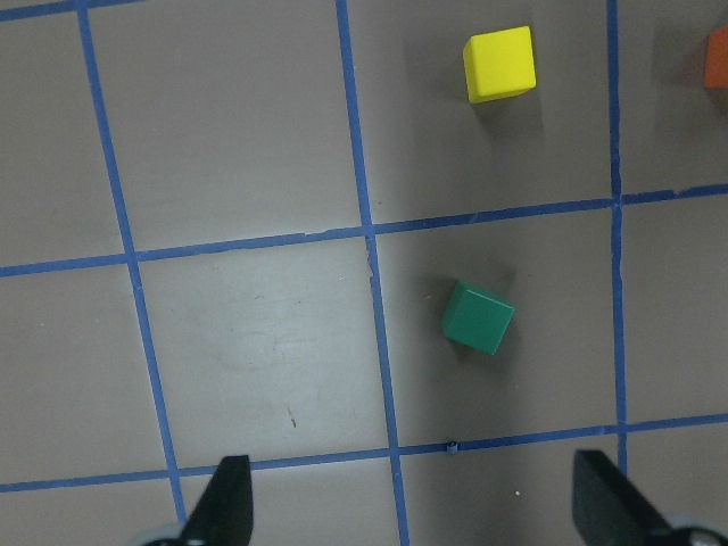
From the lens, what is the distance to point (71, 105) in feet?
1.625

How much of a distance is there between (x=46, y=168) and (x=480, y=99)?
1.363 ft

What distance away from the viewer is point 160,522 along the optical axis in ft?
1.901

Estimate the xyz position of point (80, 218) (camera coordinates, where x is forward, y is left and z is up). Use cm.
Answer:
(51.6, 28.1, 5.5)

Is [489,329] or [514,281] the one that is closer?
[489,329]

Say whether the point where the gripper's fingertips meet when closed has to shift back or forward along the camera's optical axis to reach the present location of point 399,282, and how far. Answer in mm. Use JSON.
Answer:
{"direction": "forward", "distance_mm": 364}

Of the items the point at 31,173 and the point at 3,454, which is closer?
the point at 31,173

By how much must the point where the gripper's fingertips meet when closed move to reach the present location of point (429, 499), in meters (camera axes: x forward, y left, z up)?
(0.410, -0.055, -0.186)

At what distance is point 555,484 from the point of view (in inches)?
22.24

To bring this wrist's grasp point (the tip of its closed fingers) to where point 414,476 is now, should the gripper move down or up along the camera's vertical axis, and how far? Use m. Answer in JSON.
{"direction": "down", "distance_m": 0.158}

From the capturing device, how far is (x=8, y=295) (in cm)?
53.2

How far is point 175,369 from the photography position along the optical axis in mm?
545

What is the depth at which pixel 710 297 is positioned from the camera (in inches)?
20.64

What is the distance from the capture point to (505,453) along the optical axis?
1.832 feet

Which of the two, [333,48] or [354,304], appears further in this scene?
[354,304]

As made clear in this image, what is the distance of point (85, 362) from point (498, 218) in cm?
44.4

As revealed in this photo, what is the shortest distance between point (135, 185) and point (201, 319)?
144 millimetres

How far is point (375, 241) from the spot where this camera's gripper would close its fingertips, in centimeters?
36.8

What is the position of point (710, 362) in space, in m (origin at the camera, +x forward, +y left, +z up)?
(0.537, -0.351, -0.089)

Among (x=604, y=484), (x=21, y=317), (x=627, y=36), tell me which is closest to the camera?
(x=604, y=484)

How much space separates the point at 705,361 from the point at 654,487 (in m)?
0.148

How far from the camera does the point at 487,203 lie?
50.8cm

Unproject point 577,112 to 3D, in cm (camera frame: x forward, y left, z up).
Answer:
(49.1, -19.6, 15.2)

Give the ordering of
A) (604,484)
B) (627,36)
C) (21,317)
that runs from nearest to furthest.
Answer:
(604,484) → (627,36) → (21,317)

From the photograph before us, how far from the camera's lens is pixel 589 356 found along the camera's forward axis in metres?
0.538

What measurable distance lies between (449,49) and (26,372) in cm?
53.3

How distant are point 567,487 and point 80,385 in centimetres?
52.6
